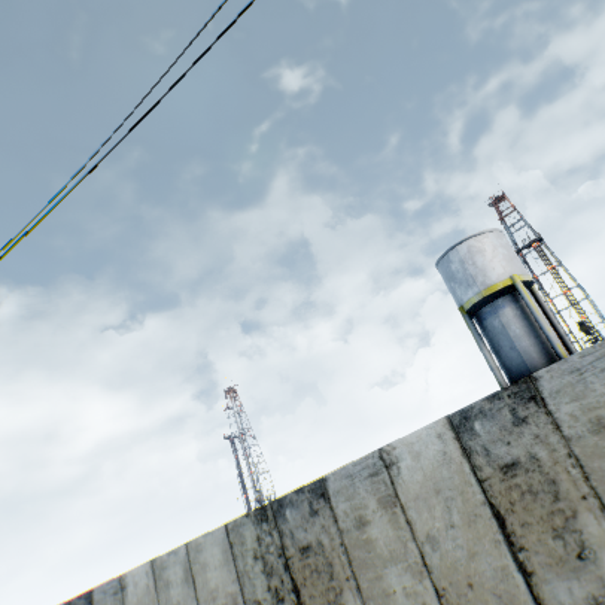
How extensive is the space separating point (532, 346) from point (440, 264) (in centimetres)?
638

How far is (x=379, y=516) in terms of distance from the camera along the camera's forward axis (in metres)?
7.19

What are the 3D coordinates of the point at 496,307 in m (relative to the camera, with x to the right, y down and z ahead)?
(9.93, 0.21, 23.57)

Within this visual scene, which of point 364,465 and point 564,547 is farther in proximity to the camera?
point 364,465

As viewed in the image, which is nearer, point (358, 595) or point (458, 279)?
point (358, 595)

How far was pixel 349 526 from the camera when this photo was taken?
7.51 metres

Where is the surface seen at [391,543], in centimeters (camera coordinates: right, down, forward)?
(130, 336, 703)

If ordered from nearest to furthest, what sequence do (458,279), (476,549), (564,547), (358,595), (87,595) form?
(564,547) → (476,549) → (358,595) → (87,595) → (458,279)

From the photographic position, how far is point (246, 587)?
8.76m

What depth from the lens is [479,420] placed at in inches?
249

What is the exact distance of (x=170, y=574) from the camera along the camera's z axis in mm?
10092

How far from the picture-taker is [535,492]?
5814 millimetres

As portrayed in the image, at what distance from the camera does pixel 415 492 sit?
6843 mm

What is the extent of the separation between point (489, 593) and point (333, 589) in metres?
2.47

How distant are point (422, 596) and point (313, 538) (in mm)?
1894

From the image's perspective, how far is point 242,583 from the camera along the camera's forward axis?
8.83 m

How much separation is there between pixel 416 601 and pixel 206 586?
436cm

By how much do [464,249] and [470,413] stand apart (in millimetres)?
19591

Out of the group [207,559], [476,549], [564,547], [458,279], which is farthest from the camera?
[458,279]

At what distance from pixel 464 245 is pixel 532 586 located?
2060cm

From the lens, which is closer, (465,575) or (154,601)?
(465,575)

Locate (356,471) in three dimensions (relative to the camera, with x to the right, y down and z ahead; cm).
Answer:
(87, 253, 749)

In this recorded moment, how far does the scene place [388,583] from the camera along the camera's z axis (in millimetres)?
7022
